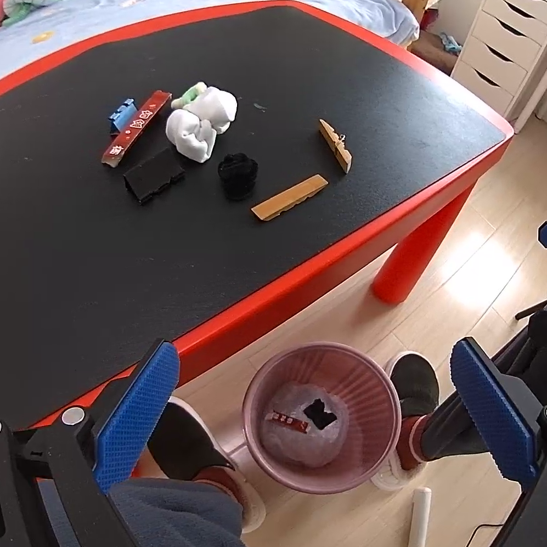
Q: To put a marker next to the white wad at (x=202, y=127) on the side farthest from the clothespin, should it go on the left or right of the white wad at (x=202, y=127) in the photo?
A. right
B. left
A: B.
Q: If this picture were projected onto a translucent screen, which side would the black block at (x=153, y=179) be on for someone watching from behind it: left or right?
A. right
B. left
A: A.
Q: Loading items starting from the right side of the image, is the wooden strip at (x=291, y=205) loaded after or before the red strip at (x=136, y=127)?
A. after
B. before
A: B.
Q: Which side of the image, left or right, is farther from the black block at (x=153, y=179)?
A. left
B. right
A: B.
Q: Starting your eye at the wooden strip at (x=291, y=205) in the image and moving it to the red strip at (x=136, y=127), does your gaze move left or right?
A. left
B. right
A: A.
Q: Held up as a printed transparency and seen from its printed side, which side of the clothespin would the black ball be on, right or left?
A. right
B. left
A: B.
